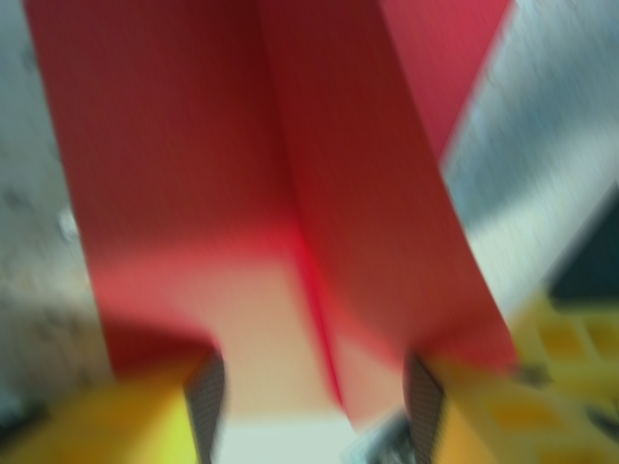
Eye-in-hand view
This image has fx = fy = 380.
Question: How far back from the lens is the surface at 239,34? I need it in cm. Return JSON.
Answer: {"result_cm": 5.3}

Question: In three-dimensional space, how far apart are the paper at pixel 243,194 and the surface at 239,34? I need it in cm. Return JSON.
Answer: {"result_cm": 2.7}

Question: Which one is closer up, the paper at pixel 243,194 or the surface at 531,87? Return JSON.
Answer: {"result": "paper at pixel 243,194"}

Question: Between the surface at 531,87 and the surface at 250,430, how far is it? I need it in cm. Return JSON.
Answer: {"result_cm": 15.4}

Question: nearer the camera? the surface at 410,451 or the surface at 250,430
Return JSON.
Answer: {"result": "surface at 250,430"}

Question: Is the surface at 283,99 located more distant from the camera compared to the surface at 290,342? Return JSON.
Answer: {"result": false}

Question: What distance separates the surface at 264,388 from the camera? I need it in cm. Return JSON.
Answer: {"result_cm": 12.1}

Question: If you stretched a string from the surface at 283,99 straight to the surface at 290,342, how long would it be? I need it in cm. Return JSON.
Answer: {"result_cm": 7.6}

